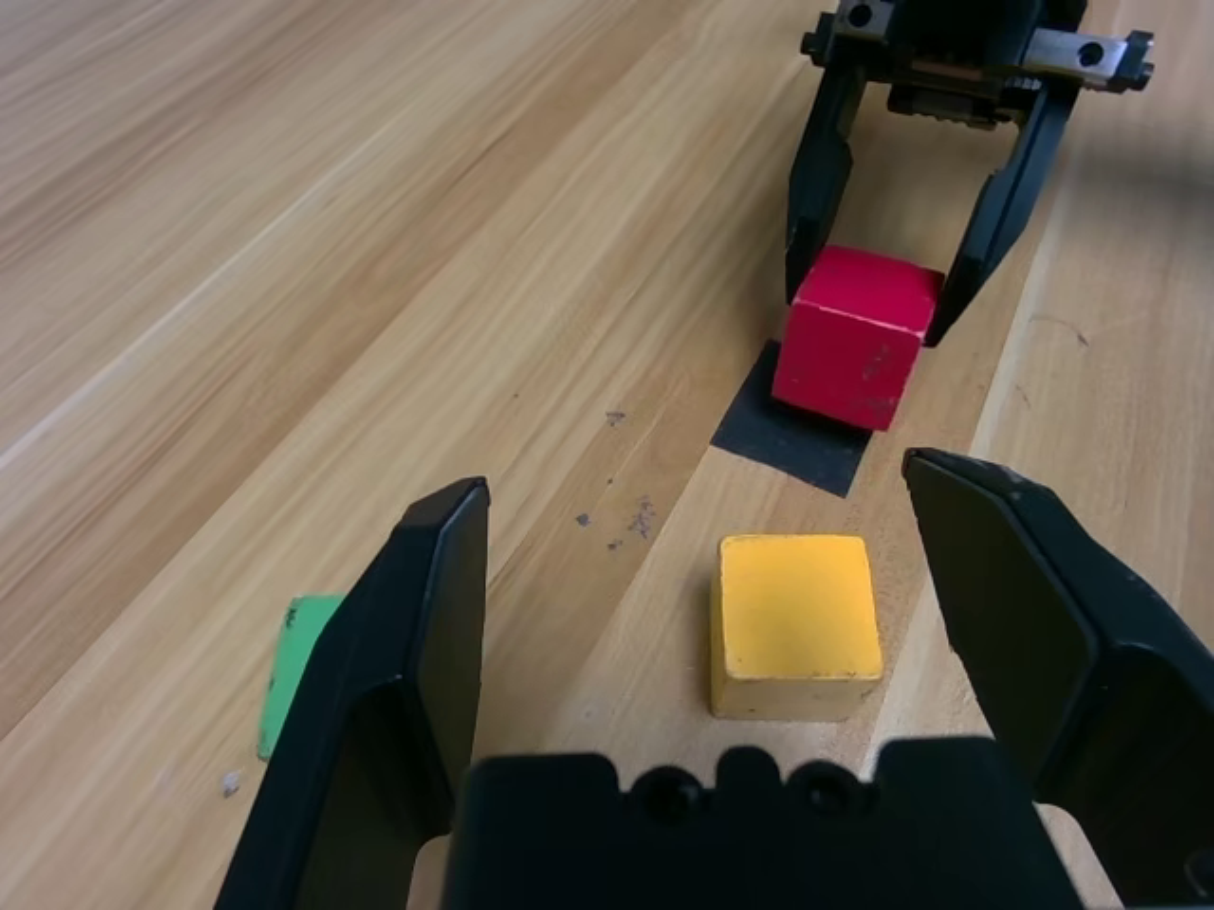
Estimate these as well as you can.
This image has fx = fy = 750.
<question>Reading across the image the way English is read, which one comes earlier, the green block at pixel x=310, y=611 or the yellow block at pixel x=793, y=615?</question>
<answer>the green block</answer>
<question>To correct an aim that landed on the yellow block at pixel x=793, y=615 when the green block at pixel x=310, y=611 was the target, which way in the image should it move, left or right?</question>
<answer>left</answer>
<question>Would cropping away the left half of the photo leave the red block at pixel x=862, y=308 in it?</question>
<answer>yes</answer>
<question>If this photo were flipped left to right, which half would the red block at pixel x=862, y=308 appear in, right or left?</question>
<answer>left</answer>
